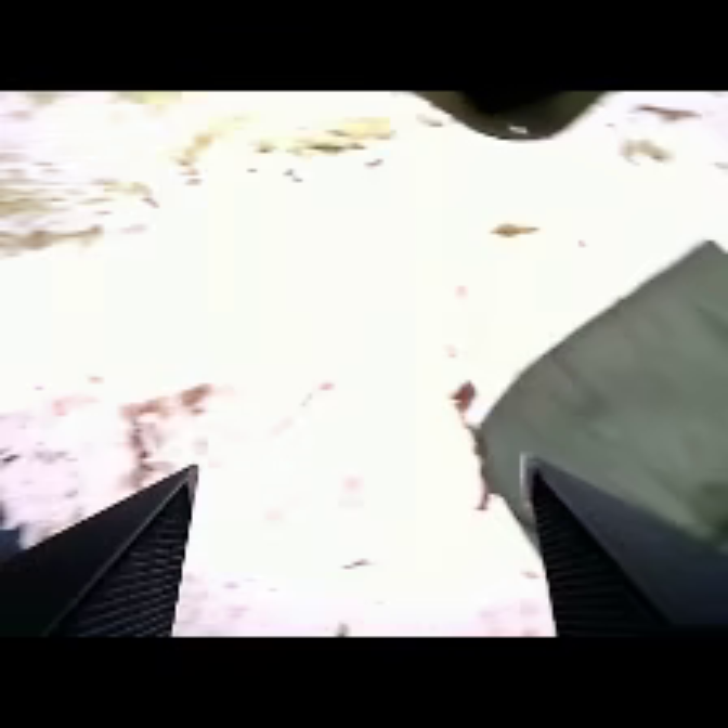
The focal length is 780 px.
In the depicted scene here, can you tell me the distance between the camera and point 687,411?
34.8cm

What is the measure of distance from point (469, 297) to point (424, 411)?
5.5 cm

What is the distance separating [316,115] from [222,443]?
0.15 m

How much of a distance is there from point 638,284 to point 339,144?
14.5 cm

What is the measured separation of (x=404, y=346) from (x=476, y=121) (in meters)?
0.10

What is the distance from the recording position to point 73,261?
1.171 feet

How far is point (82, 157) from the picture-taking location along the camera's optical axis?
0.35 m

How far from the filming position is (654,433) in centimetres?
35.0

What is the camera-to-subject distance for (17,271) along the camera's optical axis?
1.173 feet

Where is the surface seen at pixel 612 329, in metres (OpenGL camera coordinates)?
(0.121, 0.021, -0.347)

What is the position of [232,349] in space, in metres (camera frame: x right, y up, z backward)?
(-0.049, 0.012, -0.358)

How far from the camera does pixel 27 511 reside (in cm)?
37.4

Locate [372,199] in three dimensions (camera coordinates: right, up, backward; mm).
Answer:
(14, 78, -344)

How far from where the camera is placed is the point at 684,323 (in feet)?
1.13

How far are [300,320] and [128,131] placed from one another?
0.11 meters

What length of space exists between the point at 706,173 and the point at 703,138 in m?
0.01

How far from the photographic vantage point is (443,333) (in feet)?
1.15

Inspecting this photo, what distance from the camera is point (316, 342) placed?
0.35m
